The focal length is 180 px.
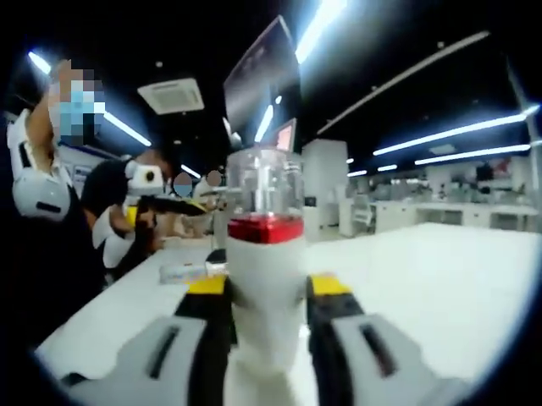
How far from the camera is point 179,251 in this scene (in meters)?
0.432

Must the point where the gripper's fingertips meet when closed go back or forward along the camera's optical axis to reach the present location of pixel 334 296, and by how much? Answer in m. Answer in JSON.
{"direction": "back", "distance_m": 0.046}

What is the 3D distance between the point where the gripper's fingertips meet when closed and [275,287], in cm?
3.9

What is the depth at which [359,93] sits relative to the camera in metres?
2.458

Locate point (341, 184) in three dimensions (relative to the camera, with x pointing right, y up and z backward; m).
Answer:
(1.872, 0.409, -4.324)

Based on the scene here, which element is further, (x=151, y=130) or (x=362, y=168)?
(x=362, y=168)

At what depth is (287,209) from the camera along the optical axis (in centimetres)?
9.8

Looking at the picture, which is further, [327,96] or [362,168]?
[362,168]

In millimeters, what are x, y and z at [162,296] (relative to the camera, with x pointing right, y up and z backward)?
(-158, -142, -199)

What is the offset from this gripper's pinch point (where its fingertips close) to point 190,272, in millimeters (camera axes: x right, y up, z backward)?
(-141, -64, -129)

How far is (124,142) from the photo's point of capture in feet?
11.078

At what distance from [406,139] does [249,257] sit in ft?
17.190

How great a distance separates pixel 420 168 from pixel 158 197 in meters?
5.387

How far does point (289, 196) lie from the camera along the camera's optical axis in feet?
0.322

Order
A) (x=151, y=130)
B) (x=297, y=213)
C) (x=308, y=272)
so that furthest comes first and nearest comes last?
1. (x=151, y=130)
2. (x=308, y=272)
3. (x=297, y=213)

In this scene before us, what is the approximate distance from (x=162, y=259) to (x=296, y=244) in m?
0.395

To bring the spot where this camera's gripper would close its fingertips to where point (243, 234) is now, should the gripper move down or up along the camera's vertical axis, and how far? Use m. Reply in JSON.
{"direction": "up", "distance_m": 0.037}

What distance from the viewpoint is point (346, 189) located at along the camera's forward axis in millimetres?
3880

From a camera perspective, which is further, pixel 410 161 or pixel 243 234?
pixel 410 161

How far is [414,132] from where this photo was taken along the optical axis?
3147 millimetres

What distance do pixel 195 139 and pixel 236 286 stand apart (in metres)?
5.082

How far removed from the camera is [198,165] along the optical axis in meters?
5.151

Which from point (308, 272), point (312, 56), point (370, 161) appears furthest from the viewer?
point (370, 161)

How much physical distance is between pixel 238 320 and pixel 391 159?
5.406 m

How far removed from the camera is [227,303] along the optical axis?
87 mm

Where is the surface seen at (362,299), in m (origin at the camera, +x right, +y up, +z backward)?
(0.127, -0.137, -0.192)

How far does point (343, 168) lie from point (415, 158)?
220.8 centimetres
